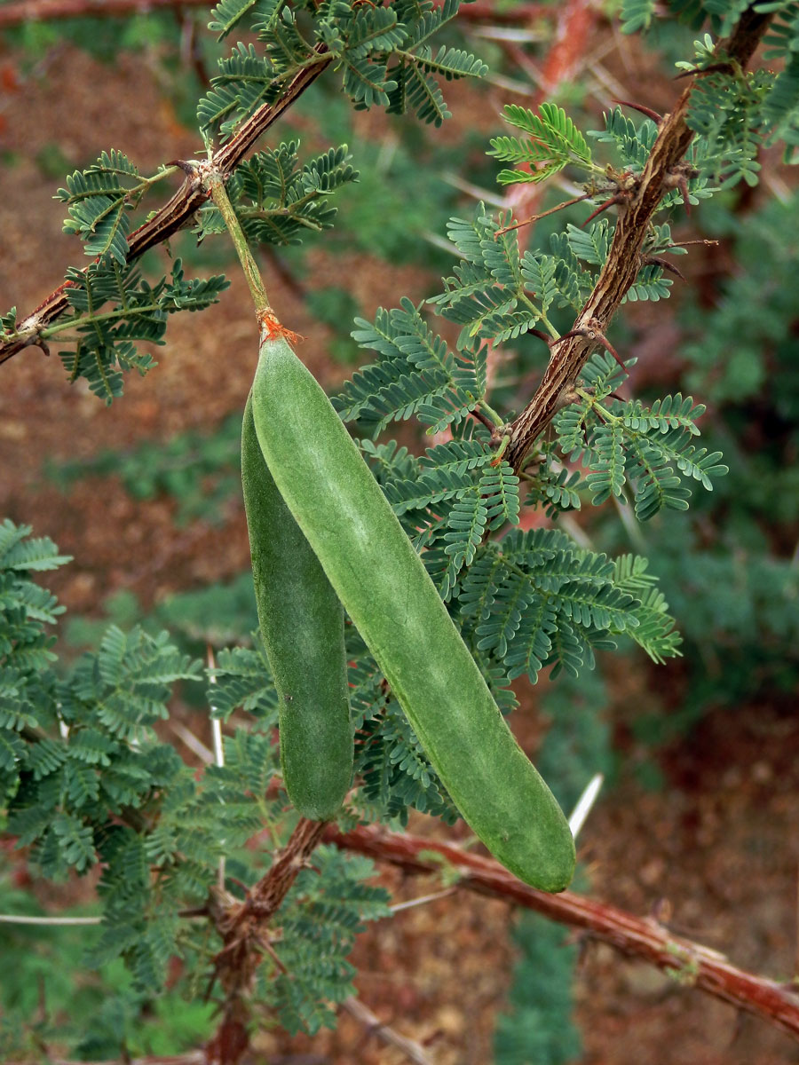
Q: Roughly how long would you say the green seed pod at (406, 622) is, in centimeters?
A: 7.9cm
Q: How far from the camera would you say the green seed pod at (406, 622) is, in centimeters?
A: 19.2cm
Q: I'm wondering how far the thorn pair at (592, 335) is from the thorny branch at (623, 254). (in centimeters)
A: 1.2cm
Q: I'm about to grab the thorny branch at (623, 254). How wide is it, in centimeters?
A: 0.5cm
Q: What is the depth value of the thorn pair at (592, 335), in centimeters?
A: 20.7cm
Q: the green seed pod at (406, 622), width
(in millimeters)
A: 11mm
